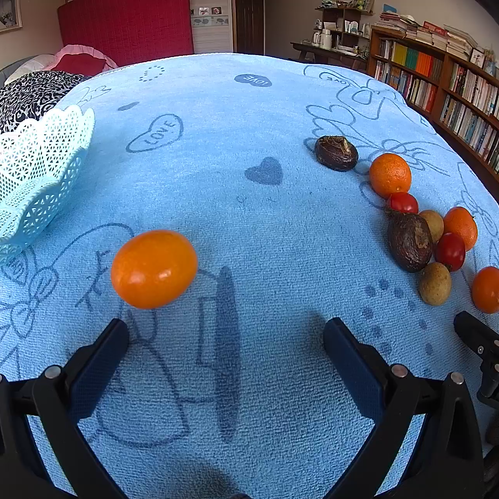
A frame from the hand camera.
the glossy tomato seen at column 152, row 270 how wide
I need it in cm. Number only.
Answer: 4.1
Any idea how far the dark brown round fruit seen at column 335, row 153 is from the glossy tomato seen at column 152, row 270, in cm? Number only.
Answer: 17.0
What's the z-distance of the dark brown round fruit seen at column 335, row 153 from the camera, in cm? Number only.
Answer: 17.1
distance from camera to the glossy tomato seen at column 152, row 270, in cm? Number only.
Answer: 9.8
